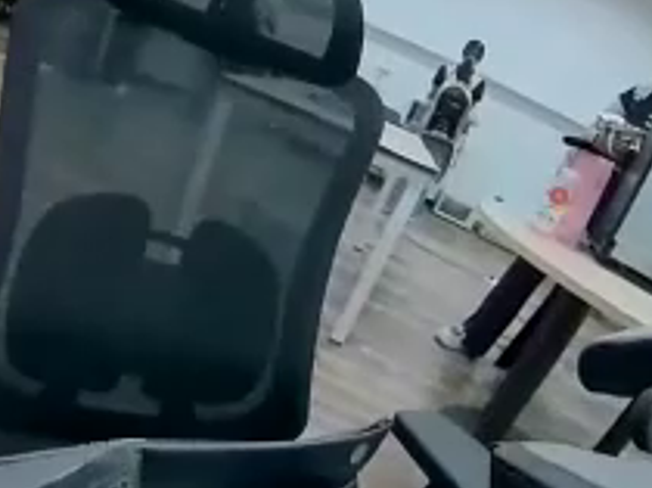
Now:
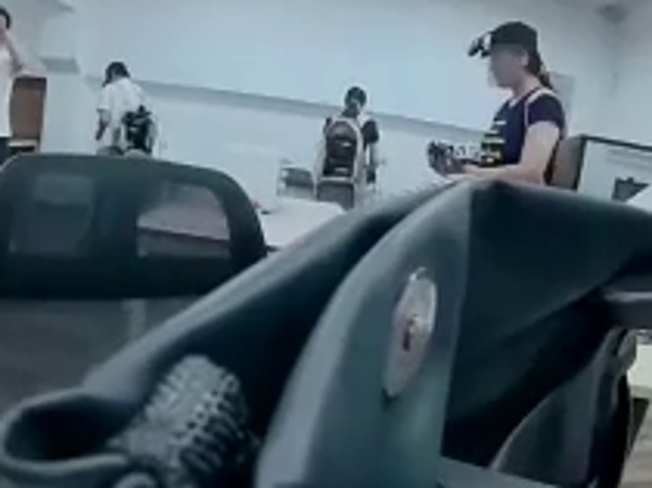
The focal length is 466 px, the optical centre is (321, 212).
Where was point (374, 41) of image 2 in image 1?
[507, 4]
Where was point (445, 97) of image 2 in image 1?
[555, 80]
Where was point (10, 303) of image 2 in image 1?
[130, 22]
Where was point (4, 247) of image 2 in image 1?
out of view
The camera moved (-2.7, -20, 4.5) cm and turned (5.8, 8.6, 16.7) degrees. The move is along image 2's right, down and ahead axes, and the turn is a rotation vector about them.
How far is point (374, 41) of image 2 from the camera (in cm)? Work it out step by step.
Same point in image 1: (507, 4)
Lens distortion: too large to triangulate
Depth: about 452.5 cm
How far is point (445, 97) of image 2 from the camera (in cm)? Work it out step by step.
Same point in image 1: (555, 80)
Lens distortion: too large to triangulate
Depth: about 466.4 cm
